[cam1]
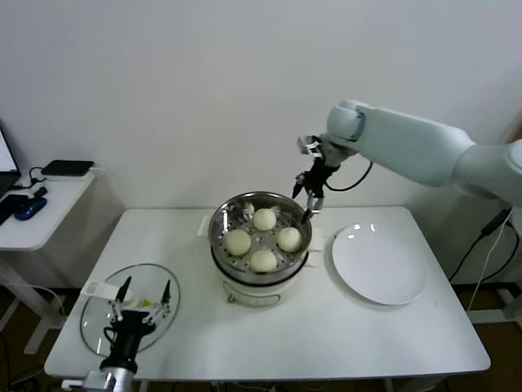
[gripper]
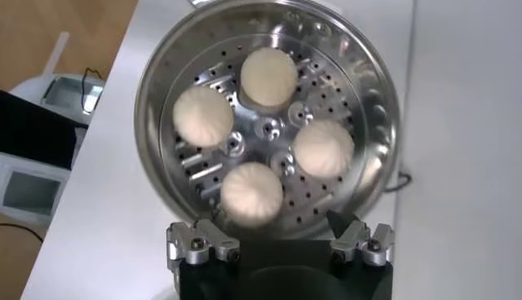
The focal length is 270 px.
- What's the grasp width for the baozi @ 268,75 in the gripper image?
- That'd be about 7.3 cm.
